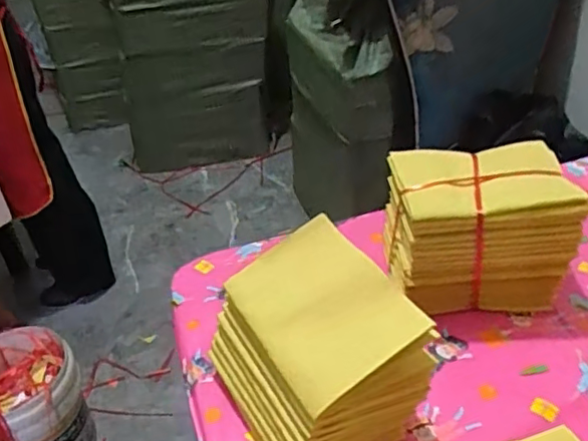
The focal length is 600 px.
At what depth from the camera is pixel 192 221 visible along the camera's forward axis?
6.798 ft

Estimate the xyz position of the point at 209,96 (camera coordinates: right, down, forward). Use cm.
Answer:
(-30.9, -44.9, 217.7)

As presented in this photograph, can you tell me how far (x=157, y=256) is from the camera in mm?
1904

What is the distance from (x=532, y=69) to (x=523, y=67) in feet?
0.125

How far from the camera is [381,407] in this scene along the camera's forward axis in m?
0.475

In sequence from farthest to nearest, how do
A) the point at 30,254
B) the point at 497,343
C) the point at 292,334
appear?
the point at 30,254 → the point at 497,343 → the point at 292,334

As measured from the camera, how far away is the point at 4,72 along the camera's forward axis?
1.447 meters

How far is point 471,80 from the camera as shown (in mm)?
1269

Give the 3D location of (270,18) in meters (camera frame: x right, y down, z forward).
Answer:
(-0.073, -0.615, 1.843)

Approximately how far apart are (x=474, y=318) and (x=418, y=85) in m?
0.802

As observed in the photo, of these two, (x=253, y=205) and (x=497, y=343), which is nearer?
(x=497, y=343)

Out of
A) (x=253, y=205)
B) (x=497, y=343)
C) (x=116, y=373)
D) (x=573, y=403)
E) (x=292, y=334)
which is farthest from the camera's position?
(x=253, y=205)

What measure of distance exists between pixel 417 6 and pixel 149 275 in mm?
1116

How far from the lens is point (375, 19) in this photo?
1267 mm

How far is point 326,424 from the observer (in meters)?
0.448

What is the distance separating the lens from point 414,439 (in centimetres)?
53.4

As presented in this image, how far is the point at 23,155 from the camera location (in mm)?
1578

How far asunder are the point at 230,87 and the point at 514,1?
1.094 m

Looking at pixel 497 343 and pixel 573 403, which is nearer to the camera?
pixel 573 403

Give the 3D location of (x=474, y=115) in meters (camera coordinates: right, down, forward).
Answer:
(0.383, -0.223, 1.308)

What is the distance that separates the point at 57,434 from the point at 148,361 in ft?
1.117

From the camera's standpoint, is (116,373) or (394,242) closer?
(394,242)

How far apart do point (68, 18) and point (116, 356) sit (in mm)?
1662
